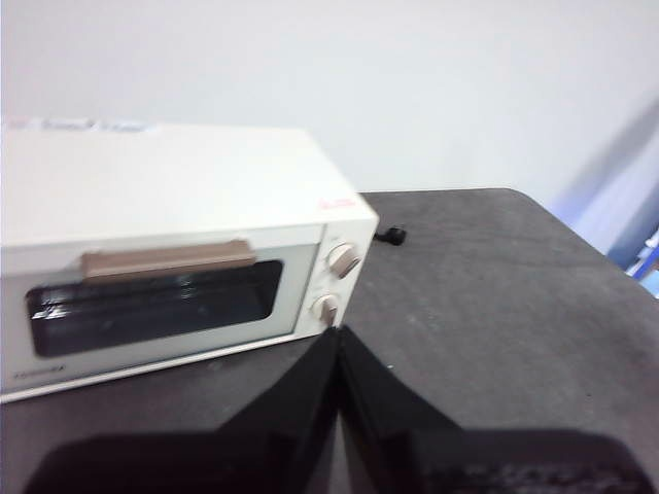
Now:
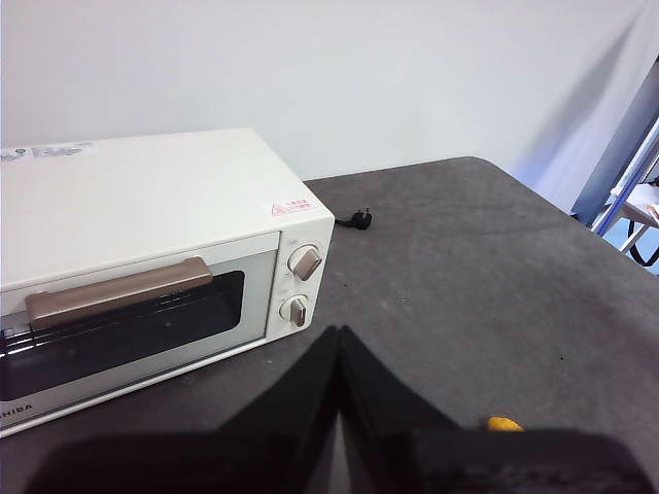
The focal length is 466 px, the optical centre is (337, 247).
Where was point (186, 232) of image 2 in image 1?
[235, 215]
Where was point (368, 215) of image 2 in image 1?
[402, 232]
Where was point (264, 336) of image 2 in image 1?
[292, 331]
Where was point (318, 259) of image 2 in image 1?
[356, 259]
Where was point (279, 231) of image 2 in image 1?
[323, 224]
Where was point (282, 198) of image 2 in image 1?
[329, 195]
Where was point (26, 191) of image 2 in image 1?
[89, 161]
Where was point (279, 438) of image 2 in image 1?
on the gripper
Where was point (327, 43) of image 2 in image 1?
[382, 61]
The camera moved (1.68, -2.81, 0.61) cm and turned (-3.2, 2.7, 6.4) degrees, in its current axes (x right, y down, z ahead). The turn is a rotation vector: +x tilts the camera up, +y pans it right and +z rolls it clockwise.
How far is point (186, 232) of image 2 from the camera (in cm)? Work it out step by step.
In image 1: (235, 215)
Lens distortion: small
With the camera's turn undone = (235, 215) rotated by (3.2, -2.7, -6.4) degrees = (207, 201)
Disparity in y = 201 - 232 = -31 px
Pixels from centre = 201 - 247 = -46 px
Depth = (focal length * move down - pixels from centre * move ahead) / disparity = (466 * (-2.81) - (-46) * 0.61) / (-31) = (-1309.46 - (-28.06)) / (-31) = -1281.4 / (-31) = 41.3 cm
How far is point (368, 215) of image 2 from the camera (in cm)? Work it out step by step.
In image 1: (402, 232)
Lens distortion: small
With the camera's turn undone = (402, 232) rotated by (3.2, -2.7, -6.4) degrees = (376, 200)
Disparity in y = 200 - 215 = -15 px
Pixels from centre = 200 - 247 = -47 px
Depth = (focal length * move down - pixels from centre * move ahead) / disparity = (466 * (-2.81) - (-47) * 0.61) / (-15) = (-1309.46 - (-28.67)) / (-15) = -1280.79 / (-15) = 85.4 cm
